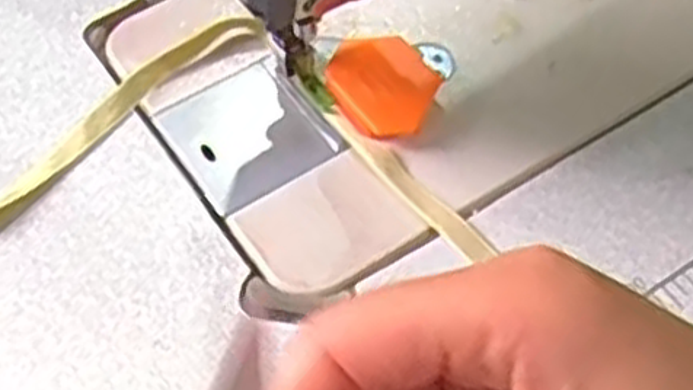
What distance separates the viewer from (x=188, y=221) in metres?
0.405

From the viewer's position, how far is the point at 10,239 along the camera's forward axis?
1.336 feet

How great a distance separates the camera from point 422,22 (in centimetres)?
45.9

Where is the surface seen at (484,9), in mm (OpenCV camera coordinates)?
(62, -84, 462)

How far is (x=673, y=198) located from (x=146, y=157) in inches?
8.42

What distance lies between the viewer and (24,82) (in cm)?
45.6

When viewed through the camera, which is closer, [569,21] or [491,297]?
[491,297]

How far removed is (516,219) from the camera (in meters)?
0.399

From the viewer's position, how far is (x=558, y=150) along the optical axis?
419 millimetres

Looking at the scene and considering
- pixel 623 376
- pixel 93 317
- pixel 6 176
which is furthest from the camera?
pixel 6 176

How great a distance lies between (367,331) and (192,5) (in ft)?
1.078

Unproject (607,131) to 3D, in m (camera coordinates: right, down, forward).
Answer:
(0.108, -0.026, 0.421)

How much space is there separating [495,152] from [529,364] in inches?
9.96

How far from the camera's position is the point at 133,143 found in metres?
0.430

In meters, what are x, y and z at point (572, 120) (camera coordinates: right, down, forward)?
(0.095, -0.032, 0.430)

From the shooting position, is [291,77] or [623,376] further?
[291,77]

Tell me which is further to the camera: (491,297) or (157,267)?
(157,267)

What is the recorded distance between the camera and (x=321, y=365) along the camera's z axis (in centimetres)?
17.7

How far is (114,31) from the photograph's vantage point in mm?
474

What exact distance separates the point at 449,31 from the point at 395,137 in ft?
0.229

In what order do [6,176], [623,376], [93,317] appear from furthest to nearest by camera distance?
[6,176] > [93,317] > [623,376]

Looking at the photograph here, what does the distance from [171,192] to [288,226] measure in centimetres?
5.0

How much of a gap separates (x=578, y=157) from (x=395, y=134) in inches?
2.96
